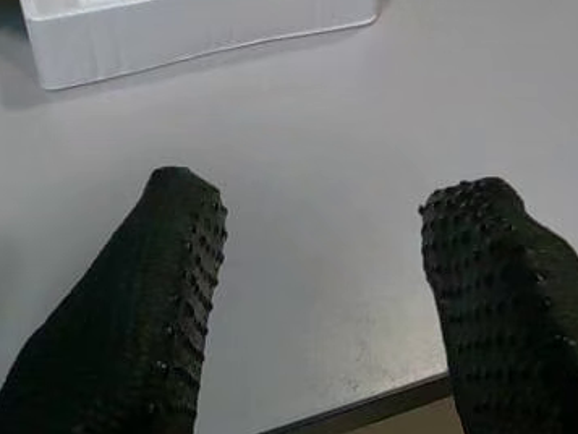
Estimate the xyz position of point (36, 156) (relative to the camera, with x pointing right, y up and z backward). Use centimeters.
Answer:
(-8.7, 2.1, -22.3)

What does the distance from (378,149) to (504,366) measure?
0.157 meters

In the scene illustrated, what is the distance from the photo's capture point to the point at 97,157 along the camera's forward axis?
224mm

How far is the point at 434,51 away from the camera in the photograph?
0.264m

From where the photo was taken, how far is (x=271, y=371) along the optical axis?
0.175m

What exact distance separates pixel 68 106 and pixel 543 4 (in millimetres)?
210

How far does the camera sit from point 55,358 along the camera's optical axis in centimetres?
6.5

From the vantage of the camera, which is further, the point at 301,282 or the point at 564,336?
the point at 301,282

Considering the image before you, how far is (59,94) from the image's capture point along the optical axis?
24.5 centimetres

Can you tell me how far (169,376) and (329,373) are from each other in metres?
0.113

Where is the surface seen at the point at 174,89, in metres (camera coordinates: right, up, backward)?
(-0.044, 0.049, -0.247)

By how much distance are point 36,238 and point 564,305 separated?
0.168 meters

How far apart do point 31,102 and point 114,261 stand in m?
0.190

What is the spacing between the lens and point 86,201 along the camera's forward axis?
21.0 centimetres

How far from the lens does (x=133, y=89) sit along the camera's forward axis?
24.7cm

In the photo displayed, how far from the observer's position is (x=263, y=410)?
169 mm

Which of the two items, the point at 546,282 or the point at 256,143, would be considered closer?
the point at 546,282

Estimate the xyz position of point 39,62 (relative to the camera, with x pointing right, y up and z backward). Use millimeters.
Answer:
(-95, 59, -242)

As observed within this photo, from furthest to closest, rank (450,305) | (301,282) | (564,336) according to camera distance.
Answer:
(301,282) → (450,305) → (564,336)

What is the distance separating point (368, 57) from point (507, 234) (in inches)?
7.65

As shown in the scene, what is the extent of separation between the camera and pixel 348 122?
0.777 feet

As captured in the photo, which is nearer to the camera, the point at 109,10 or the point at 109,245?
the point at 109,245

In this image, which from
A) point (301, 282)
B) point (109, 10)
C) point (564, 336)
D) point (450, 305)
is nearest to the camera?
point (564, 336)
